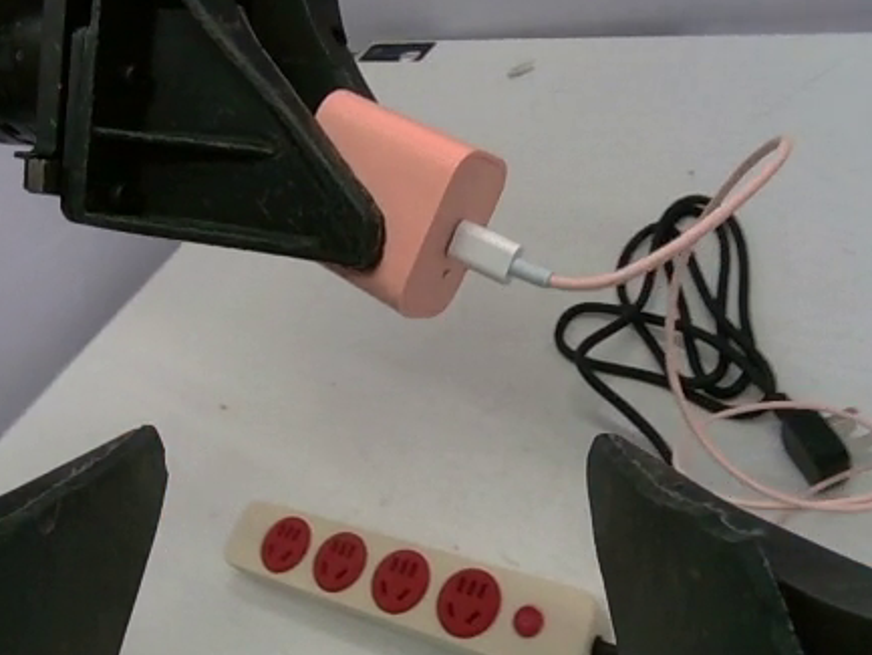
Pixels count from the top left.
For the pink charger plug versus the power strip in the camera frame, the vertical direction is up.
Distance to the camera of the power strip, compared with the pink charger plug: farther.
